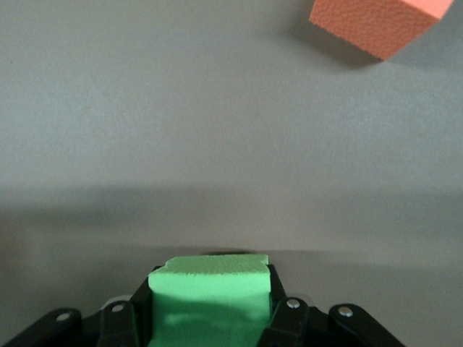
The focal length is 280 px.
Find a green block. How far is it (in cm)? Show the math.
Pixel: (211, 299)
Opposite edges: (153, 300), (269, 300)
Apparent size = 269 - 153 = 116 px
True size ≈ 5.4 cm
Depth = focal length * true size / apparent size = 280 * 5.4 / 116 = 13.0 cm
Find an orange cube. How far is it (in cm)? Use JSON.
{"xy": [381, 27], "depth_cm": 15.1}
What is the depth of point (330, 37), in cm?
18.4
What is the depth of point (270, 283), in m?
0.134
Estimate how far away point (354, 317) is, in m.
0.101
